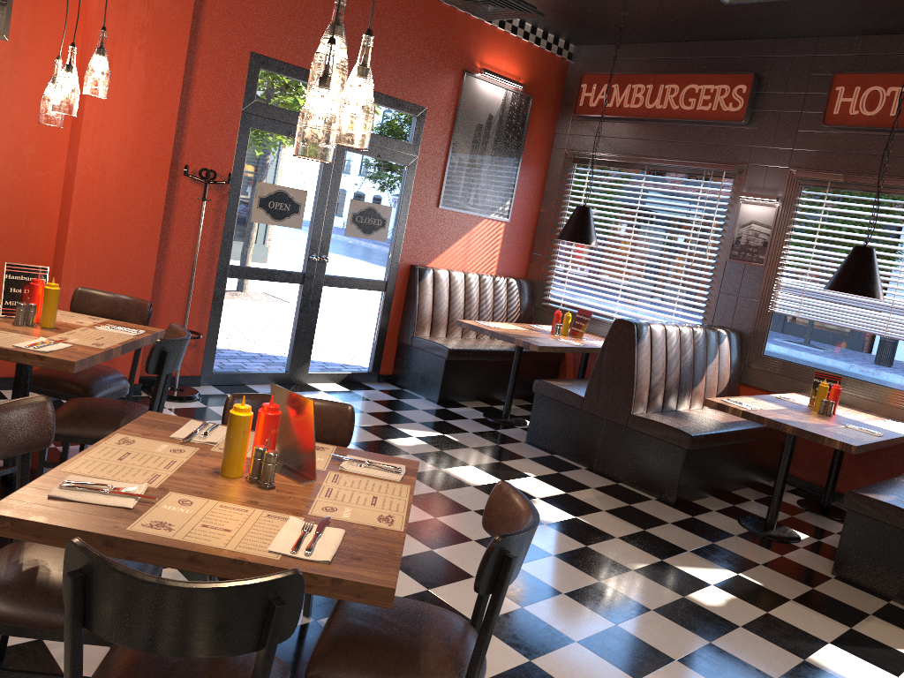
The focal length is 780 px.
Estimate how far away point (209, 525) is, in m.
1.947
